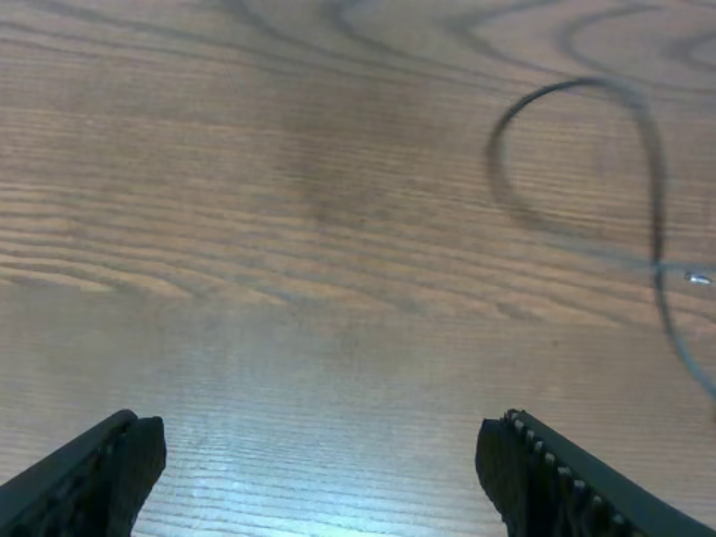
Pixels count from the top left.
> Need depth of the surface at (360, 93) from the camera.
Somewhere near 405 mm.
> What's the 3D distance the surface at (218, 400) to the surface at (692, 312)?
Around 390 mm, point to point.
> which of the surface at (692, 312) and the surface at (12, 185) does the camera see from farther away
It would be the surface at (692, 312).
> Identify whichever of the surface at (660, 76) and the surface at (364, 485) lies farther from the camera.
the surface at (660, 76)
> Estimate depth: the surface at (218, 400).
Maybe 360 mm.
